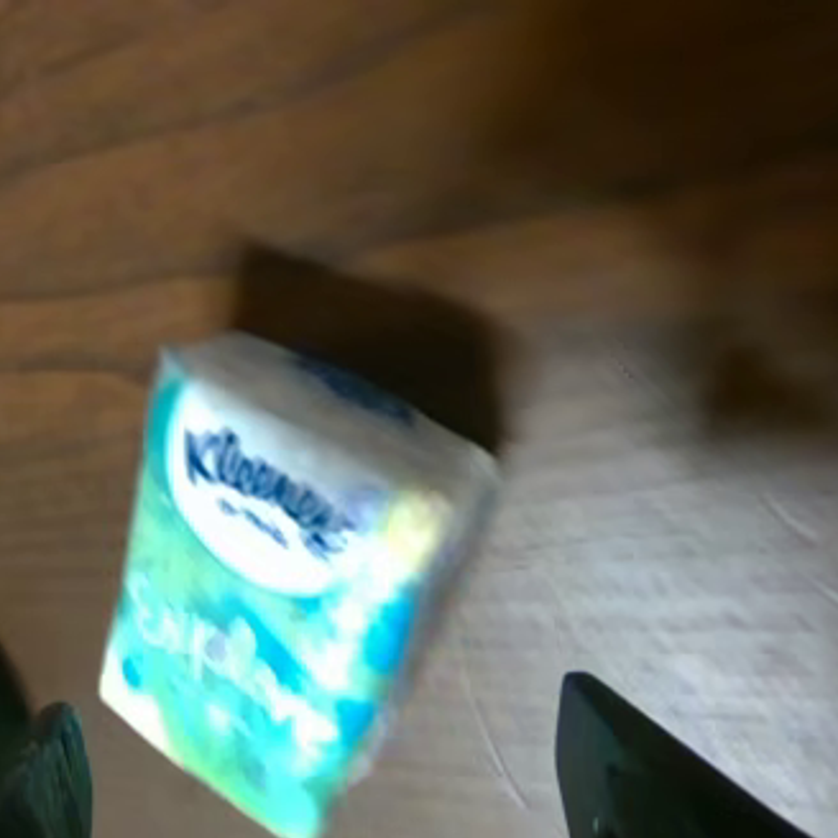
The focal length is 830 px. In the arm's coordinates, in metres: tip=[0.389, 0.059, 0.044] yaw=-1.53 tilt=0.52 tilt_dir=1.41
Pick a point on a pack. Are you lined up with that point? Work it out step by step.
Pack: pixel (295, 614)
Going straight down, the gripper lands at: (392, 650)
Error right in the picture: about -0.014 m
Error up in the picture: about 0.004 m
Picture right, in the arm's axes = (cos(yaw), sin(yaw)) = (cos(-1.53), sin(-1.53)) = (0.041, -0.999)
Picture up, in the arm's axes = (-sin(yaw), cos(yaw)) = (0.999, 0.041)
Move = error right * picture right + error up * picture up = -0.014 * (0.041, -0.999) + 0.004 * (0.999, 0.041) = (0.003, 0.014) m
New position = tip + move = (0.389, 0.059) + (0.003, 0.014) = (0.392, 0.073) m
Distance to move = sqrt(0.003^2 + 0.014^2) = 0.014 m
Lined up (within 0.02 m)? 0.014 < 0.02, so yes
